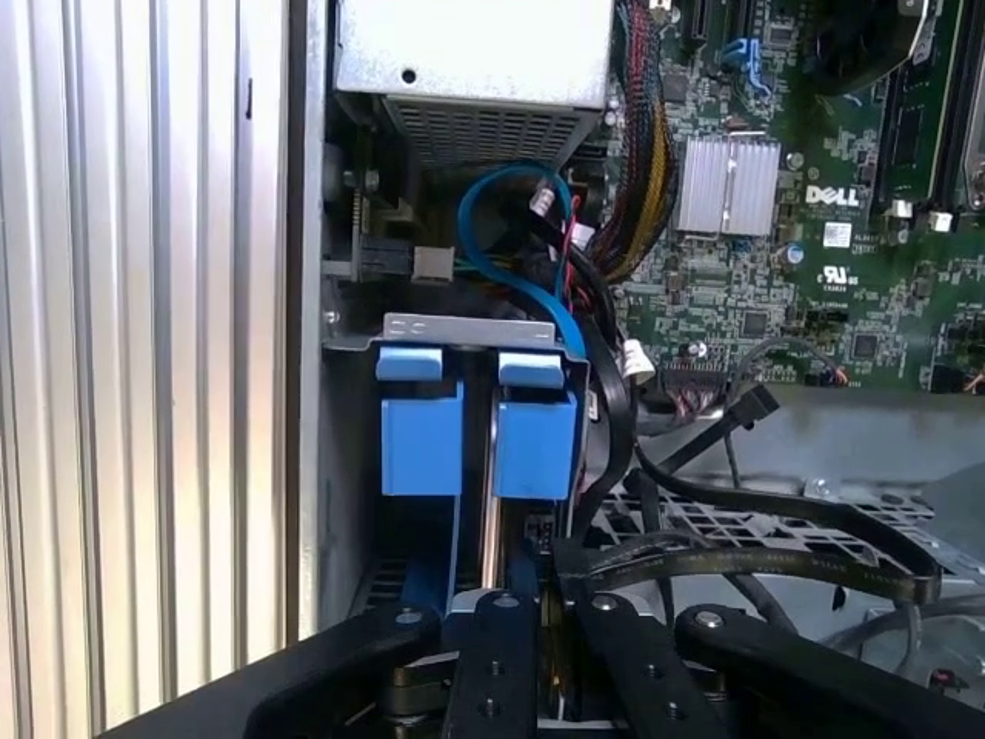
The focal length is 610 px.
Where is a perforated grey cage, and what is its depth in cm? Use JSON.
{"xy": [467, 77], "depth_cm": 13.8}
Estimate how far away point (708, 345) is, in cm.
29.8
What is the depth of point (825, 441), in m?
0.321
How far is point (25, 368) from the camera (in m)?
0.304
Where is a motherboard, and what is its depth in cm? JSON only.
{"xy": [856, 260], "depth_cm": 29.4}
